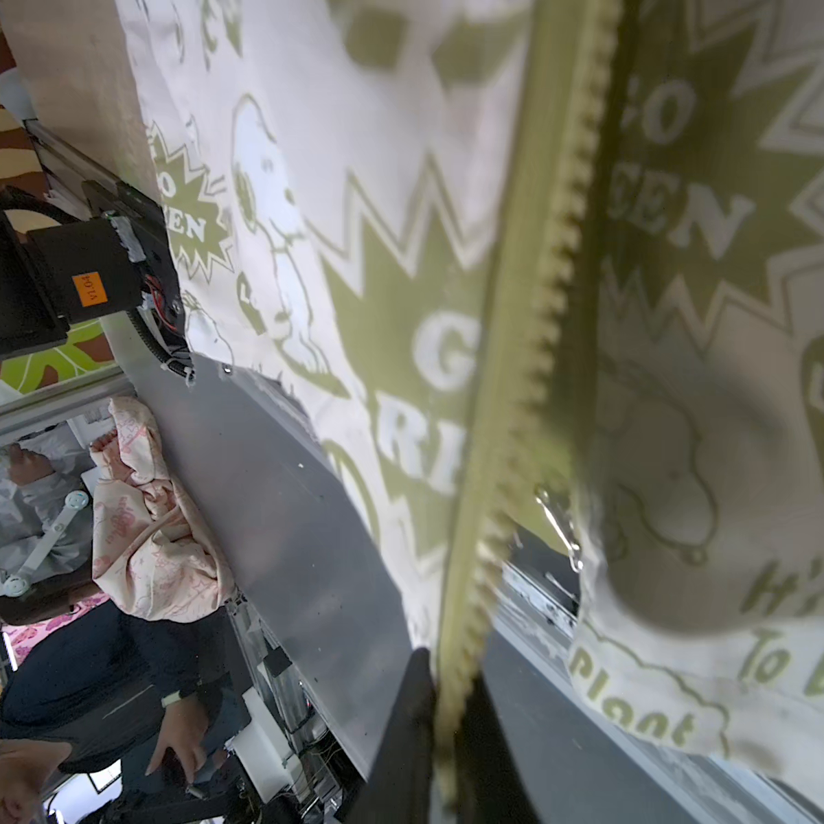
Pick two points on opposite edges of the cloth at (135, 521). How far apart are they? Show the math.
Real size ≈ 27.1 cm
Opposite edges: (98, 448), (186, 621)
Apparent size = sqrt((186 - 98)^2 + (621 - 448)^2) = 194 px
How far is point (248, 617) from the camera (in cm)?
66.6
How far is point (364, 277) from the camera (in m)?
0.079
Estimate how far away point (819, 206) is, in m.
0.070
